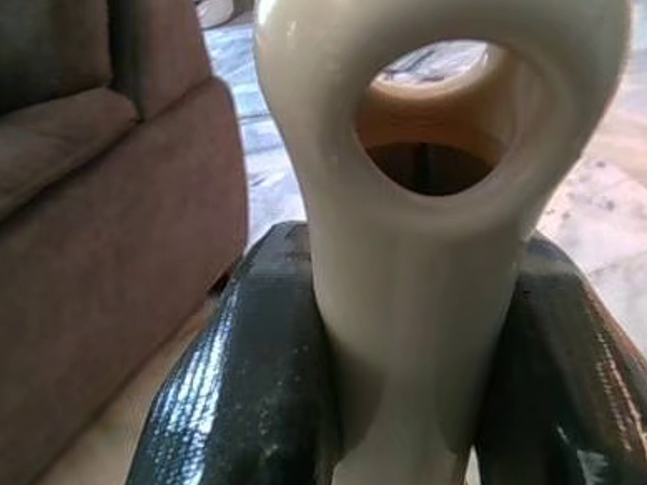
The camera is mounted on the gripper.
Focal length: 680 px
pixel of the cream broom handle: (431, 142)
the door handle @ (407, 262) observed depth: not in view
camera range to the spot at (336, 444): 72 mm
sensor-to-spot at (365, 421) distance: 78 mm
